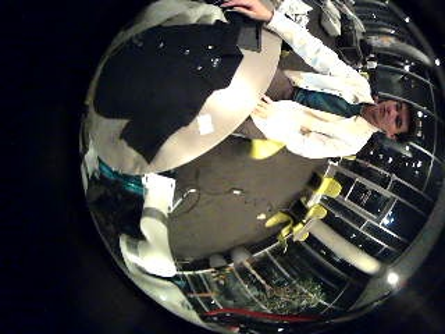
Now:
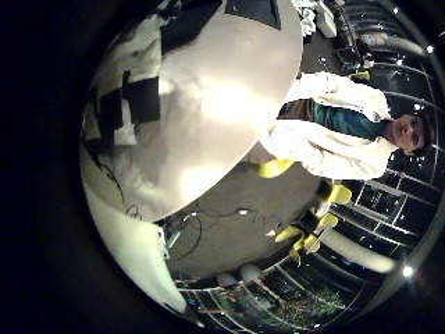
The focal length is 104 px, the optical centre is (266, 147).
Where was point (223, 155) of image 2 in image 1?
[221, 130]
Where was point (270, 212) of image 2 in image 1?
[262, 196]
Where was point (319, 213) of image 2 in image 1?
[309, 203]
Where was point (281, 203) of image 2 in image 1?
[272, 189]
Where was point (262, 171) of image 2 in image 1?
[254, 153]
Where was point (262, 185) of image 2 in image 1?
[256, 169]
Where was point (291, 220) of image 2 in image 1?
[281, 207]
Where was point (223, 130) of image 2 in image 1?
[221, 117]
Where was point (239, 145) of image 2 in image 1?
[230, 126]
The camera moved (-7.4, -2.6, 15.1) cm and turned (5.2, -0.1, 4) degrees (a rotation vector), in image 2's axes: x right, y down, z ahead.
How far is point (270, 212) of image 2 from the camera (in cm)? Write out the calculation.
In image 1: (262, 196)
Lens distortion: too large to triangulate
Depth by eye ~ 145.6 cm
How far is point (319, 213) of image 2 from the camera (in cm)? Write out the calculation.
In image 1: (309, 203)
Lens distortion: too large to triangulate
Depth by eye ~ 269.6 cm
